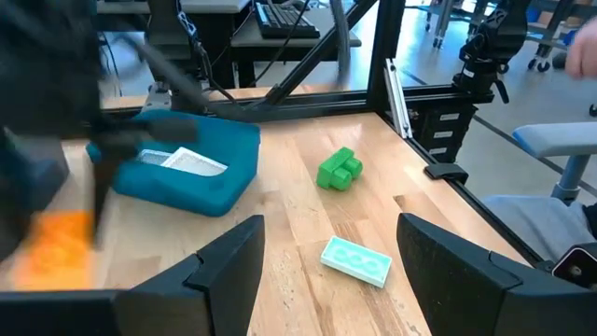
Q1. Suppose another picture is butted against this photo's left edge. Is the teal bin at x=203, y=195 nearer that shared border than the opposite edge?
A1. yes

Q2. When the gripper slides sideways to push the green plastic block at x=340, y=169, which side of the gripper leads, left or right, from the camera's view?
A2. right

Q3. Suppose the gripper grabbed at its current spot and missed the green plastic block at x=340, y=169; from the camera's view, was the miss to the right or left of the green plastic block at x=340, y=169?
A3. left

